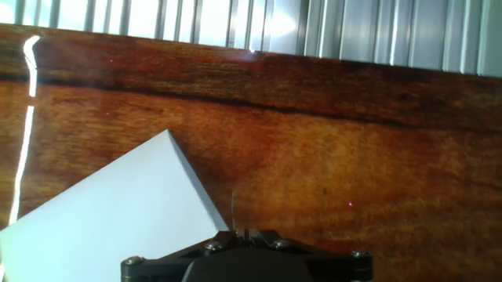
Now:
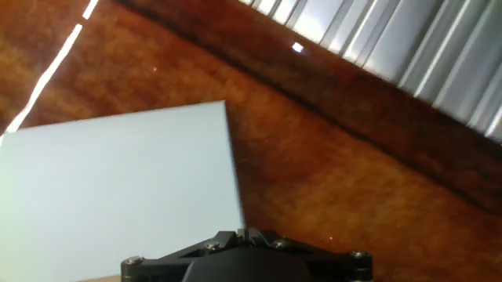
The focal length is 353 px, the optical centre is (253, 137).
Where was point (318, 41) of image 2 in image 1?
[224, 46]
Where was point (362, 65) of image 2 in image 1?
[267, 50]
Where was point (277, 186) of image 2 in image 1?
[239, 179]
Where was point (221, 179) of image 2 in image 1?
[186, 193]
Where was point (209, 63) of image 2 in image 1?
[142, 102]
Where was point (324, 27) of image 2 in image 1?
[224, 34]
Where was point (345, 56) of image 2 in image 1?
[250, 48]
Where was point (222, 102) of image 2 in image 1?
[166, 130]
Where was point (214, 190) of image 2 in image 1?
[183, 205]
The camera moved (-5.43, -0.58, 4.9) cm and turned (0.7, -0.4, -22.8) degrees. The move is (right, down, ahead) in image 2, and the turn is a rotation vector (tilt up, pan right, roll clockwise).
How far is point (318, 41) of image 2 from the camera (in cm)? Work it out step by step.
Match in image 1: (224, 46)
Lens distortion: small
Corrected for the turn = (224, 46) rotated by (-0.7, 0.4, 22.8) degrees = (263, 47)
Parallax in x = 263 - 318 = -55 px
Pixels from centre = 263 - 253 = 10 px
Depth = (focal length × move right - pixels from centre × move ahead) / parallax = (353 × (-5.43) - 10 × 4.9) / (-55) = (-1916.79 - 49) / (-55) = -1965.79 / (-55) = 35.7 cm
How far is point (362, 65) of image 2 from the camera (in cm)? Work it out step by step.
Match in image 1: (267, 50)
Lens distortion: small
Corrected for the turn = (267, 50) rotated by (-0.7, 0.4, 22.8) degrees = (301, 67)
Parallax in x = 301 - 362 = -61 px
Pixels from centre = 301 - 253 = 48 px
Depth = (focal length × move right - pixels from centre × move ahead) / parallax = (353 × (-5.43) - 48 × 4.9) / (-61) = (-1916.79 - 235.2) / (-61) = -2151.99 / (-61) = 35.3 cm
